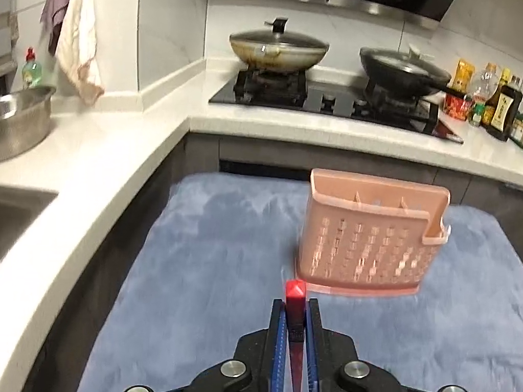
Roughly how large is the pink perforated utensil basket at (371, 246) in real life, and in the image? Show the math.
Real size ≈ 16.1 cm
Edge pixels: (365, 295), (384, 177)
Size in the image = √((384 − 365)² + (295 − 177)²) = 120 px
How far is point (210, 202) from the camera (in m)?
0.54
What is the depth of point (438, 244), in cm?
37.0
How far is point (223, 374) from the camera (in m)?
0.07
